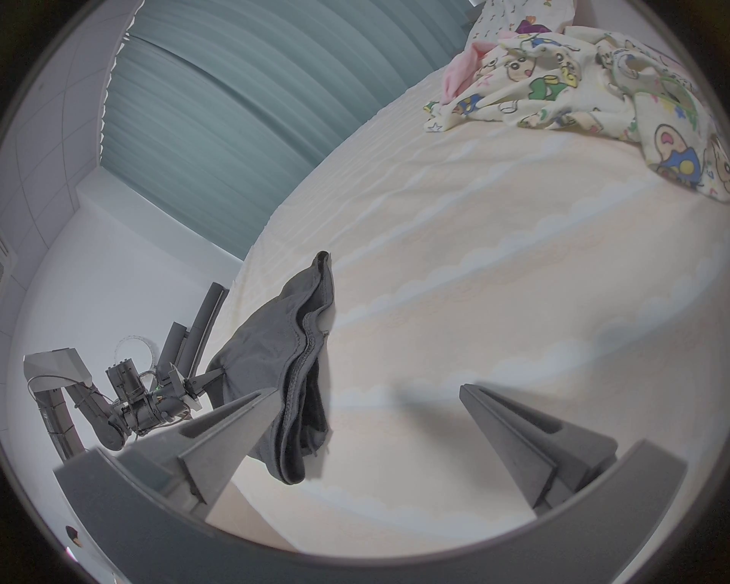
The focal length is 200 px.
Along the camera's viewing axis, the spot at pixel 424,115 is 338 mm out.
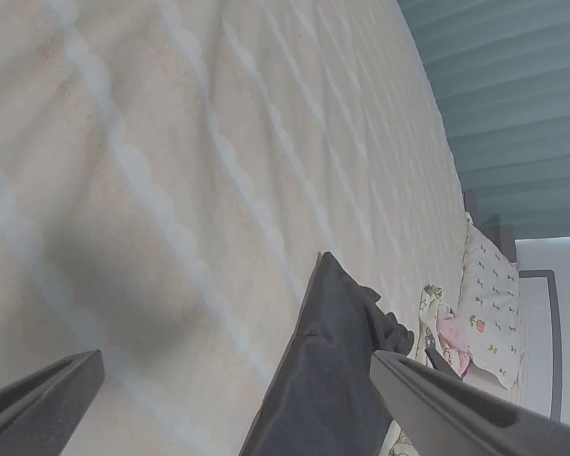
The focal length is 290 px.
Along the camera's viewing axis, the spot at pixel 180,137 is 176 mm out.
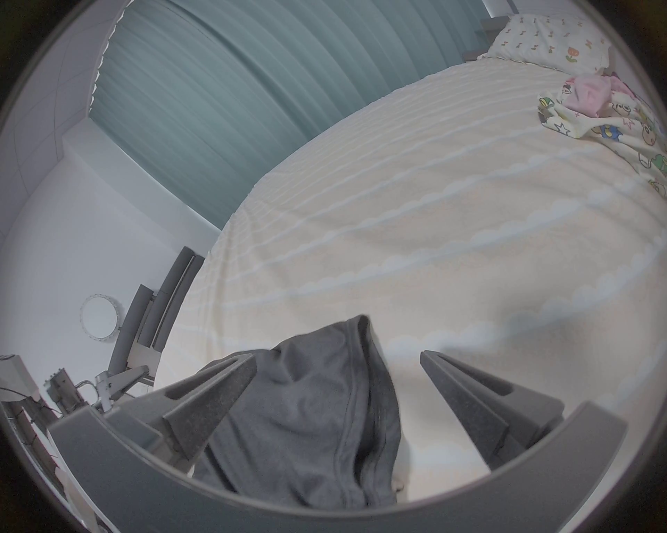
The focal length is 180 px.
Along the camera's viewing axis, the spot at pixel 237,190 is 1638 mm out.
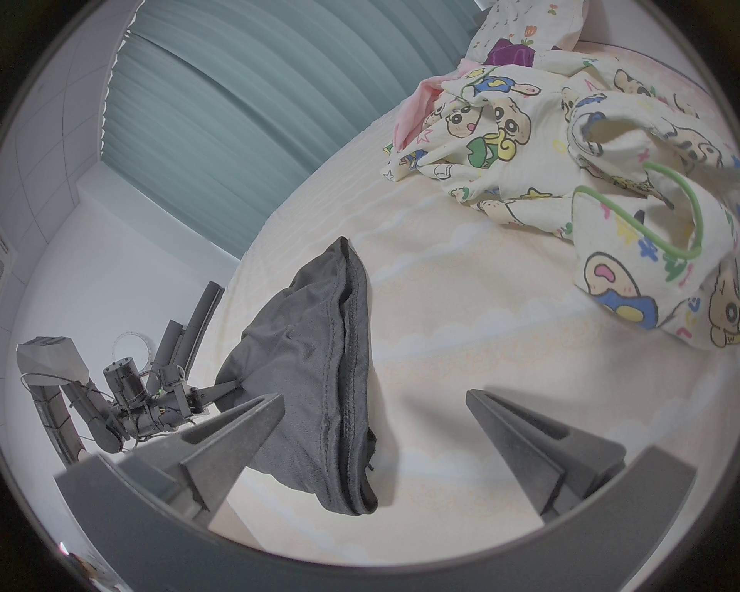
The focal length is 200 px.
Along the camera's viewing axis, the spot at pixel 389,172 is 295 mm out.
